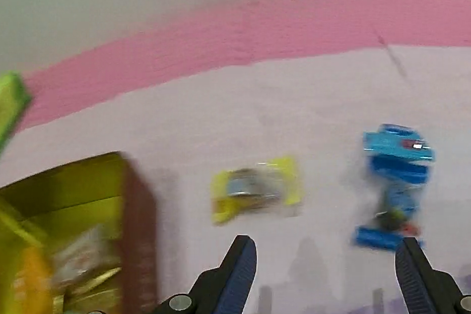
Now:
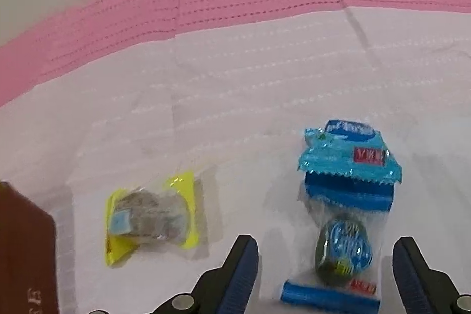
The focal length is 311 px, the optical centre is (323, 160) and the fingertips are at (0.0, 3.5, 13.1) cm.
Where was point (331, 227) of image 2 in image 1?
[389, 189]
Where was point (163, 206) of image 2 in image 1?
[267, 177]
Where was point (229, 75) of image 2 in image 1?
[301, 94]
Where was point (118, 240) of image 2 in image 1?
[231, 201]
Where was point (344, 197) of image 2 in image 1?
[395, 173]
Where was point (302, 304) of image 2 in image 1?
[368, 244]
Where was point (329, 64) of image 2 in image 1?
[376, 89]
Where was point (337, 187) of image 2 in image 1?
[391, 166]
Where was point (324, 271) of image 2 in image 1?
[385, 218]
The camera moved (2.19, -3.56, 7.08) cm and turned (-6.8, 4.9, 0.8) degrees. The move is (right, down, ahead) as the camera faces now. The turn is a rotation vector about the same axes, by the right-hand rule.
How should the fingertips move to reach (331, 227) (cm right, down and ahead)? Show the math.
In image 1: (389, 189)
Lens distortion: small
Without the rotation = (389, 189) rotated by (6.8, -4.9, -0.8) degrees = (362, 151)
Disparity in y = 151 - 227 = -76 px
Pixels from centre = 151 - 160 = -9 px
Depth = (focal length * move down - pixels from centre * move ahead) / disparity = (311 * (-3.56) - (-9) * 7.08) / (-76) = (-1107.16 - (-63.72)) / (-76) = -1043.44 / (-76) = 13.7 cm
Right of the camera = (x - centre x) * depth / focal length = (331 - 323) * 13.7 / 311 = 0.4 cm
Down from the camera = (y - centre y) * depth / focal length = (227 - 160) * 13.7 / 311 = 3.0 cm
Offset = (right, down, depth) - fingertips = (0.4, 3.0, 13.7) - (0.0, 3.5, 13.1) = (0.4, -0.5, 0.6) cm
If I closed now, would that point be between the fingertips? maybe
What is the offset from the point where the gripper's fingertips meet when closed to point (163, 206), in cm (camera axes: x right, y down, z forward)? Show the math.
In image 1: (267, 177)
Lens distortion: too large to triangulate
Depth by eye ~ 14.0 cm
Right of the camera ~ -8.0 cm
Down from the camera ~ 2.3 cm
Offset = (right, down, depth) - fingertips = (-8.0, 2.3, 14.0) - (0.0, 3.5, 13.1) = (-8.0, -1.2, 0.9) cm
If I closed now, would that point be between the fingertips? no
